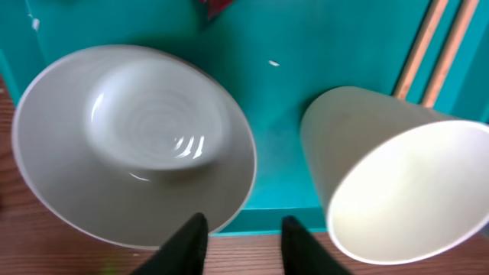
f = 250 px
[request] Assuming grippers parked at each side edge of the image and the closer one picks things up, will the right gripper pick up the cup @ x=398, y=156?
A) no
B) yes
[reply] B)
[request] From the wrist camera's view, which side of the cup @ x=398, y=156 faces toward the gripper: right or left?
A) left
B) right
[reply] A)
